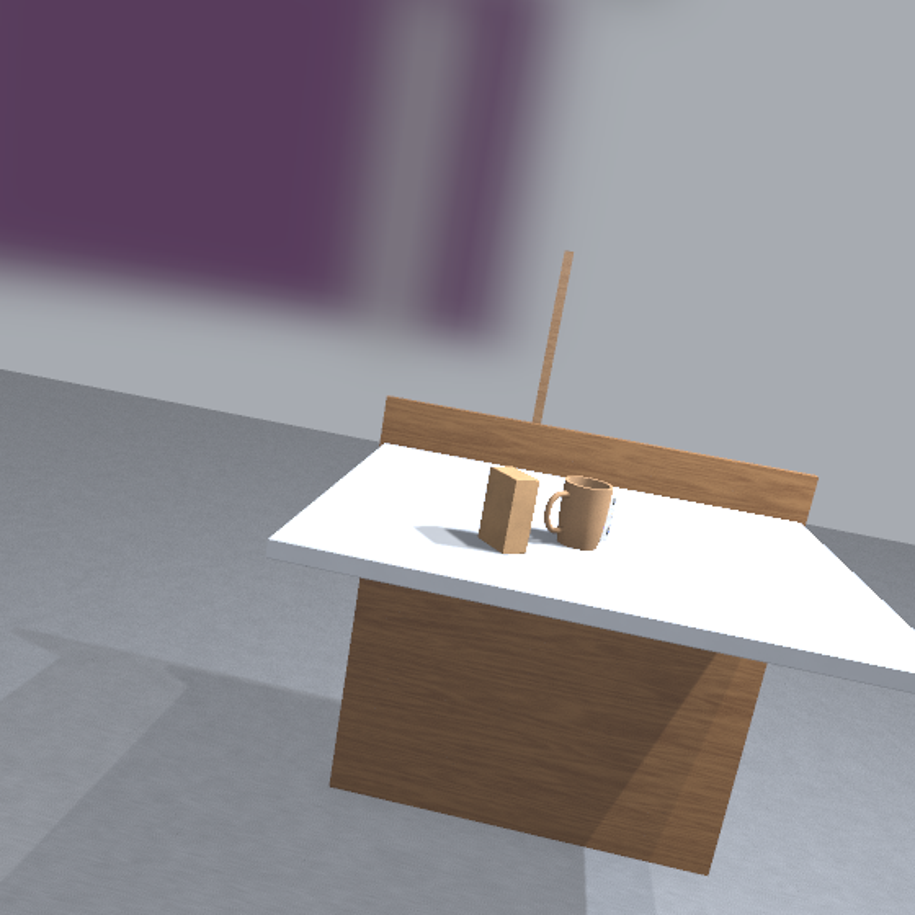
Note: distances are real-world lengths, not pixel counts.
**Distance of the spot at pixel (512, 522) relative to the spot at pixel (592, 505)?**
15 cm

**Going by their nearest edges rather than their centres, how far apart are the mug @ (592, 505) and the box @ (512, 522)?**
4 cm

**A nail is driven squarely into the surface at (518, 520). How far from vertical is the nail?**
89°

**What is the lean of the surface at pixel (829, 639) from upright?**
90°

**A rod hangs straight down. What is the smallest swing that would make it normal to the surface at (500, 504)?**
90°

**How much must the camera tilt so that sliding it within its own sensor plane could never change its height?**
77°

